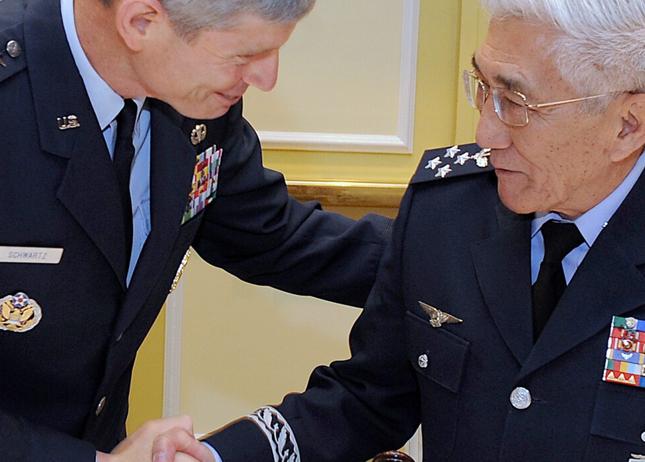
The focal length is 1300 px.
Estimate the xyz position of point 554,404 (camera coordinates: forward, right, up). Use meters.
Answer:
(1.53, 0.28, -0.21)

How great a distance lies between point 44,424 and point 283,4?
612mm

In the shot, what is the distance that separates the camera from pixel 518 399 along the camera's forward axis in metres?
1.53

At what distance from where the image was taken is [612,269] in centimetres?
153

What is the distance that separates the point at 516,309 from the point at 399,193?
258 cm

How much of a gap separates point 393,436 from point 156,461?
0.34 m

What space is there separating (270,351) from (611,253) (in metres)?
2.88

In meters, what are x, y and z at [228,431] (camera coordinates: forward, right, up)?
(1.77, -0.13, -0.27)

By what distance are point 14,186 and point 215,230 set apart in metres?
0.57

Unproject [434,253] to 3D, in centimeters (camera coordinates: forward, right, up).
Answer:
(166, 14, -3)

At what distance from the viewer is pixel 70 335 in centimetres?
162

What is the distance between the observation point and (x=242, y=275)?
2194 millimetres

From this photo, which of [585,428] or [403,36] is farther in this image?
[403,36]

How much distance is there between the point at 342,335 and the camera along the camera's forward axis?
4.35 meters

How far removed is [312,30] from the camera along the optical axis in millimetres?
4224

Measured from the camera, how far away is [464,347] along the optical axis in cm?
158

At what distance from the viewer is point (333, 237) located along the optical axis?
2.15 metres

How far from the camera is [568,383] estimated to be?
153 centimetres

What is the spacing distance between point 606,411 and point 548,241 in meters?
0.23

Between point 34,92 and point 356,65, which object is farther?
point 356,65
